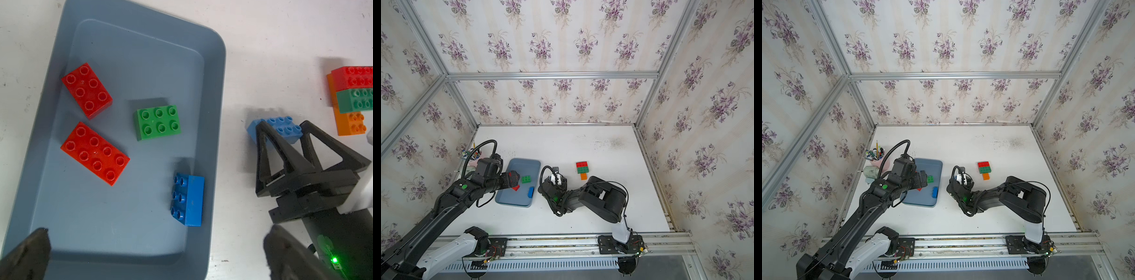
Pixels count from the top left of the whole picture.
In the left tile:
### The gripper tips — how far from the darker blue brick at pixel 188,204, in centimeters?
14.4cm, roughly.

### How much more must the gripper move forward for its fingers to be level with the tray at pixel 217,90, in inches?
Approx. 7.6in.

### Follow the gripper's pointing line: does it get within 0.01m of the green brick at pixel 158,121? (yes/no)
no

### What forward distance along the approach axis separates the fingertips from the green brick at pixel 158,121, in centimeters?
15.3cm more.

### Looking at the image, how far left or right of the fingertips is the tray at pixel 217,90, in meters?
It comes to 0.072m to the right.

